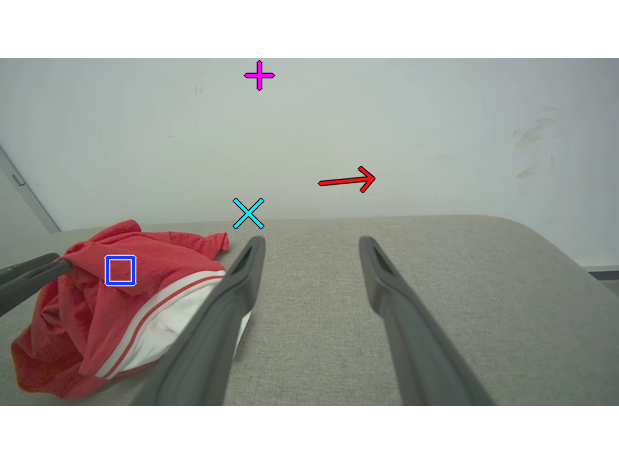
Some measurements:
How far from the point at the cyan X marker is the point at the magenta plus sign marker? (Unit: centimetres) 33.6
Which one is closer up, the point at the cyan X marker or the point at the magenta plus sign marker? point at the magenta plus sign marker
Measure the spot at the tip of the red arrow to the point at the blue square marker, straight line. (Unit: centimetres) 52.4
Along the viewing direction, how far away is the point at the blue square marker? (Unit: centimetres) 21.3
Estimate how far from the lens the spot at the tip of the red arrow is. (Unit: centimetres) 58.3
